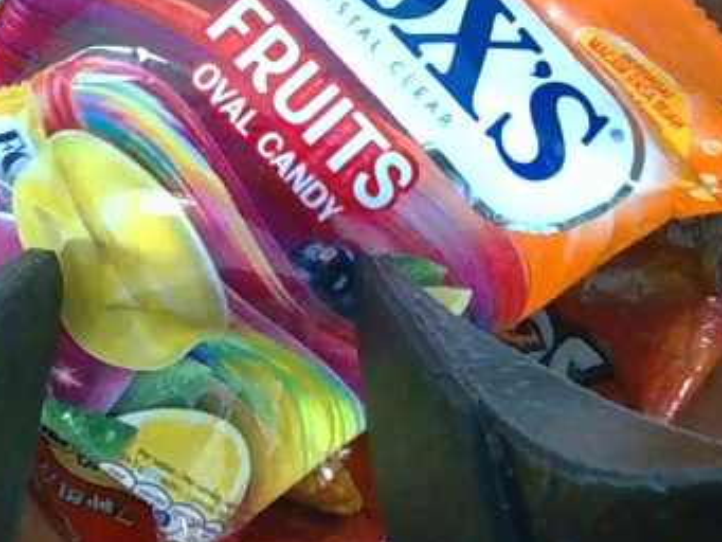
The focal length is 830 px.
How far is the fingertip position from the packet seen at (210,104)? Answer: 31 millimetres
